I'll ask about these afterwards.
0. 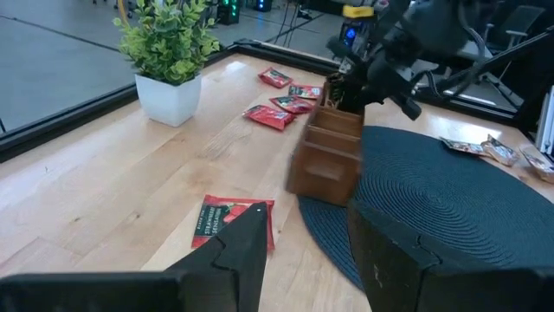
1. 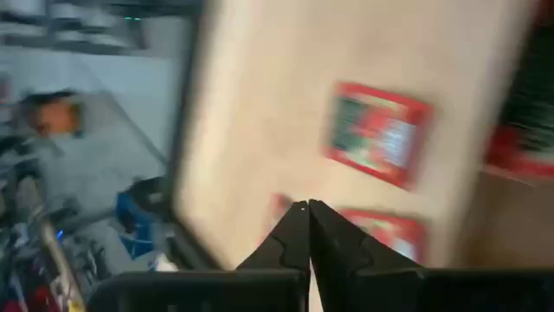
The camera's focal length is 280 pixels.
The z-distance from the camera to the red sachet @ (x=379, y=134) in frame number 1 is 20.8 centimeters.
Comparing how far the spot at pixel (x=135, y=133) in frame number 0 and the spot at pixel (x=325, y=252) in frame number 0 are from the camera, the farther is the spot at pixel (x=135, y=133) in frame number 0.
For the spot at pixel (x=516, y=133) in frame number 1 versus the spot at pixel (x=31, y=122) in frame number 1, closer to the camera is the spot at pixel (x=516, y=133) in frame number 1.
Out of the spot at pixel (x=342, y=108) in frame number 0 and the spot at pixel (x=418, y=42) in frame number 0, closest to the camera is the spot at pixel (x=418, y=42) in frame number 0.
